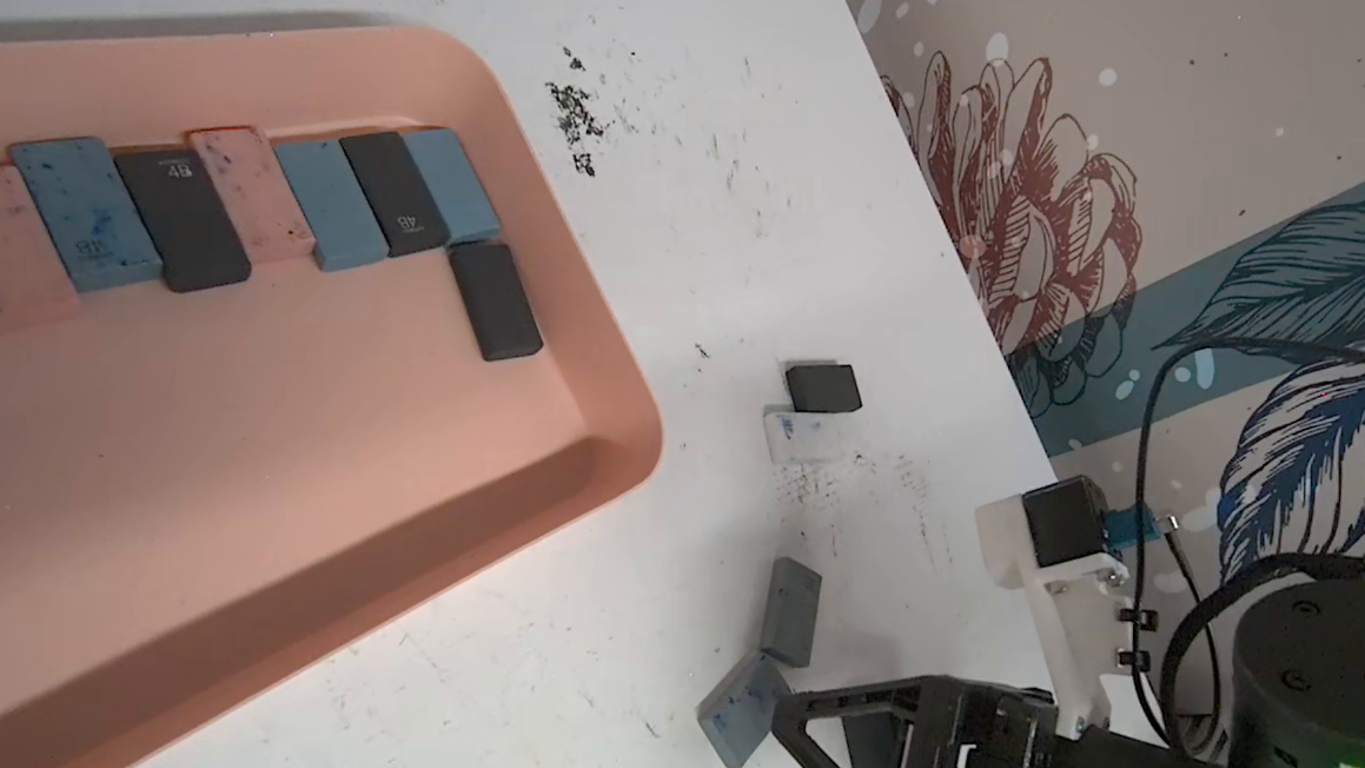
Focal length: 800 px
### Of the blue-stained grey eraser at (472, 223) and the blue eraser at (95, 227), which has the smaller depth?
It's the blue eraser.

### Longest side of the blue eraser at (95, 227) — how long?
I'd guess 1.9 inches.

